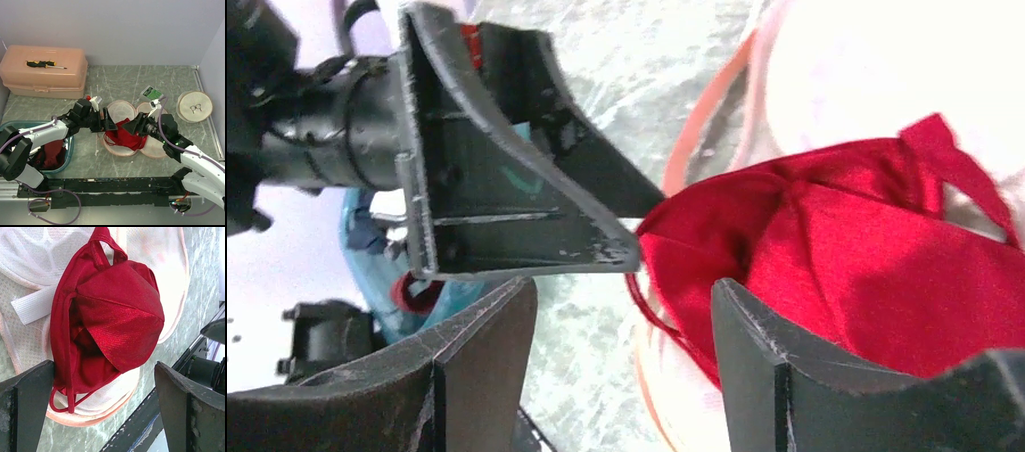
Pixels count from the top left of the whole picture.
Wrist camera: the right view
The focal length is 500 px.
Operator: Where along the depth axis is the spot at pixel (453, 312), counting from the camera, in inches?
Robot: about 15.4 in
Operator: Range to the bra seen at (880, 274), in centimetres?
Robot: about 20.1 cm
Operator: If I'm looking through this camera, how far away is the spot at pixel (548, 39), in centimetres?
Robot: about 27.1 cm
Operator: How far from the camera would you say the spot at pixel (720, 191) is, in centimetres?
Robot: about 25.7 cm
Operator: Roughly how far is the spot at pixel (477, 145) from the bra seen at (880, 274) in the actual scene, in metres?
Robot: about 0.171 m
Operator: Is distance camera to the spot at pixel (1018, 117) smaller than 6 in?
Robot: no
